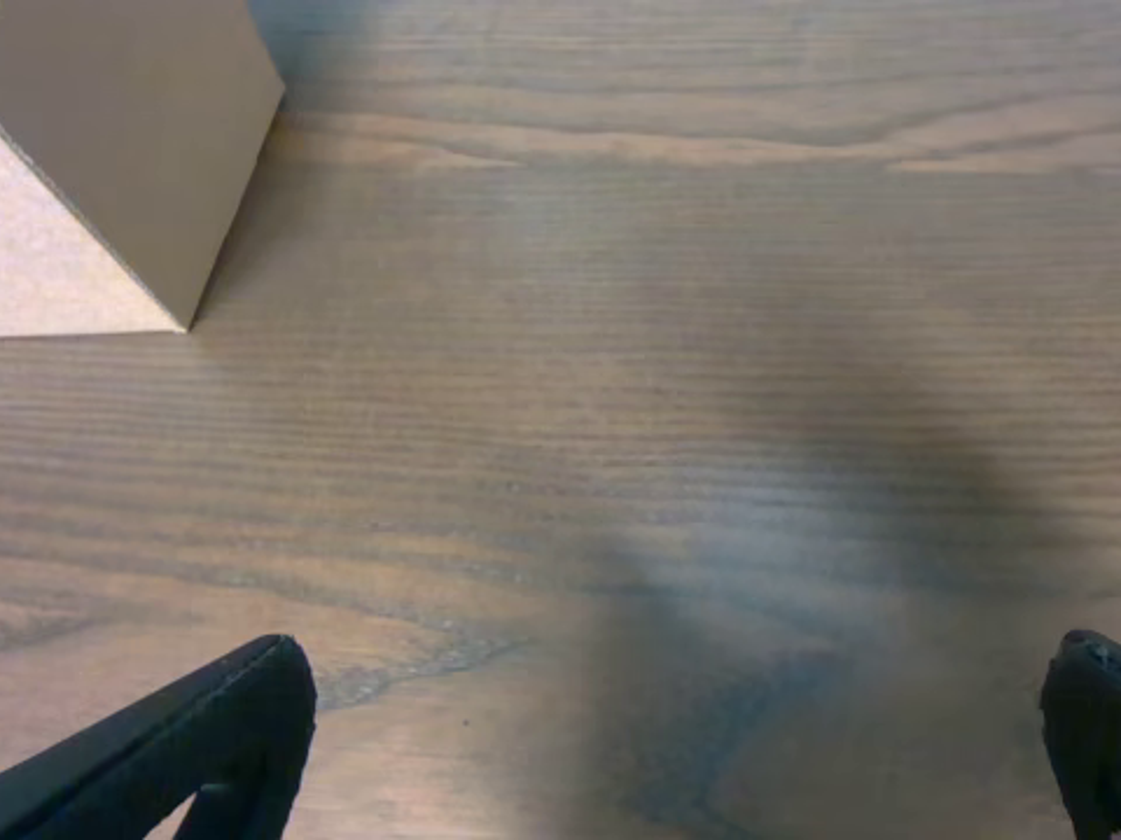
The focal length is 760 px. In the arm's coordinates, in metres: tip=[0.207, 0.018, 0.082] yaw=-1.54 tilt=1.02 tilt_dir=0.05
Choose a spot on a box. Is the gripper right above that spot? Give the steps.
Box: pixel (103, 96)
Going straight down, the gripper lands at: (685, 797)
Gap right in the picture ≈ -0.162 m
Gap up in the picture ≈ 0.169 m
Picture right, in the arm's axes = (cos(yaw), sin(yaw)) = (cos(-1.54), sin(-1.54)) = (0.031, -1.000)
Picture up, in the arm's axes = (-sin(yaw), cos(yaw)) = (1.000, 0.031)
Move = gap right × picture right + gap up × picture up = -0.162 × (0.031, -1.000) + 0.169 × (1.000, 0.031) = (0.164, 0.167) m
Target = tip + move = (0.207, 0.018) + (0.164, 0.167) = (0.371, 0.185) m
Length of the move = √(0.164² + 0.167²) = 0.234 m
Lined up (within 0.02 m)? 0.234 ≥ 0.02, so no
